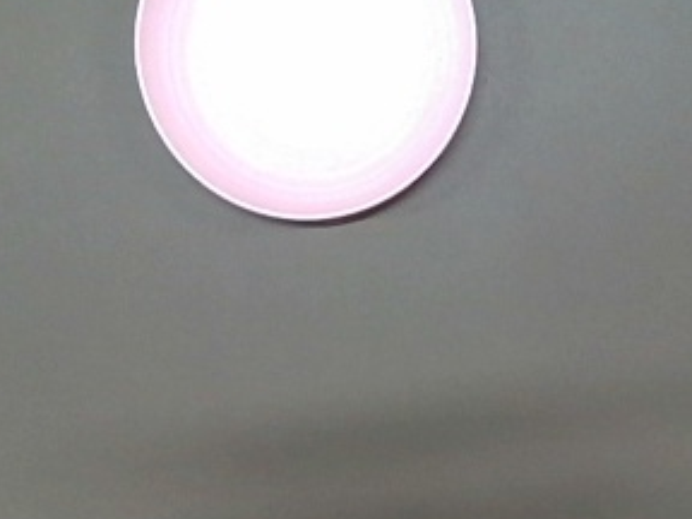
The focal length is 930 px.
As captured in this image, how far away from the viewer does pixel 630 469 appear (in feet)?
1.853

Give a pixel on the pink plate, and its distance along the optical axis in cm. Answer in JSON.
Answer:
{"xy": [306, 42], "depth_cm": 55.9}

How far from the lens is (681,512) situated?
0.564 m

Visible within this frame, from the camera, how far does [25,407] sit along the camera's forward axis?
1.946 ft

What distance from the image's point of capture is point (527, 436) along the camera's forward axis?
569mm

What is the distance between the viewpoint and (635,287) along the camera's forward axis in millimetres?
559

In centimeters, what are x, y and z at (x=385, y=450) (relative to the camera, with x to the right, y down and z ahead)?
(2.5, 12.0, 57.6)

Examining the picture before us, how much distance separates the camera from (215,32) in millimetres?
561

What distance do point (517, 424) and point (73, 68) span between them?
13.64 inches

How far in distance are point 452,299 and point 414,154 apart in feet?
0.298

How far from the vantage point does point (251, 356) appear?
58.0cm

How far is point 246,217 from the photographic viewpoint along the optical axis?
57.5 centimetres

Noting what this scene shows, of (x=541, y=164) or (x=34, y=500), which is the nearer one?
(x=541, y=164)

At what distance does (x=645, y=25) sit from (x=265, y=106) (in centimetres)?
22.9

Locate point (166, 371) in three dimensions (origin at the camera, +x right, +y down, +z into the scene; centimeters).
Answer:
(-11.1, 7.0, 58.5)

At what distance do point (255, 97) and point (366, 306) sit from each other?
0.463 feet

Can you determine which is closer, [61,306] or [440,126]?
[440,126]
